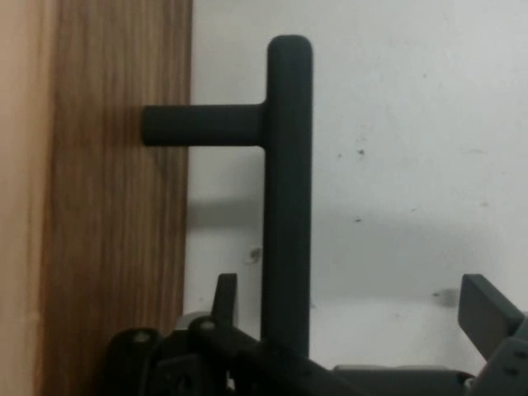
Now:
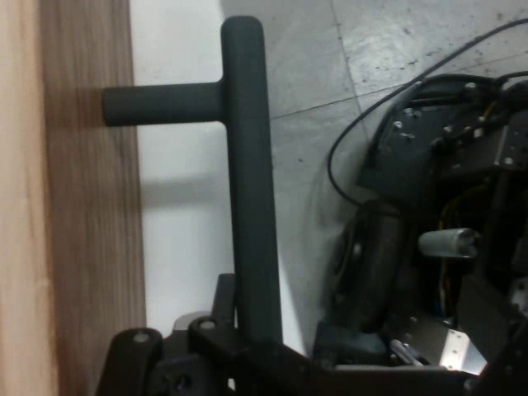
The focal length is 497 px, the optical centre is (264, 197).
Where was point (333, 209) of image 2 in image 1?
out of view
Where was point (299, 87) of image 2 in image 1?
out of view
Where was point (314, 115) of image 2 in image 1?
out of view
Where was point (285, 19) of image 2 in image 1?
out of view
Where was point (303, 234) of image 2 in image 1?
out of view
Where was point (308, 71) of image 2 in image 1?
out of view
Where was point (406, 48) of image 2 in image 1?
out of view
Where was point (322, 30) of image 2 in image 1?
out of view
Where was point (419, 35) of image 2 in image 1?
out of view
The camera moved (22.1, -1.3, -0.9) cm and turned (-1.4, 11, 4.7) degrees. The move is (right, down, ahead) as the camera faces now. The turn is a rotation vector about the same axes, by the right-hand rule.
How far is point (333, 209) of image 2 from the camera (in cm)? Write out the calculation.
In image 1: out of view, so can't triangulate
Estimated depth ≈ 71.1 cm
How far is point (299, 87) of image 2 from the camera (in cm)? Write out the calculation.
In image 1: out of view, so can't triangulate
Estimated depth ≈ 73.1 cm
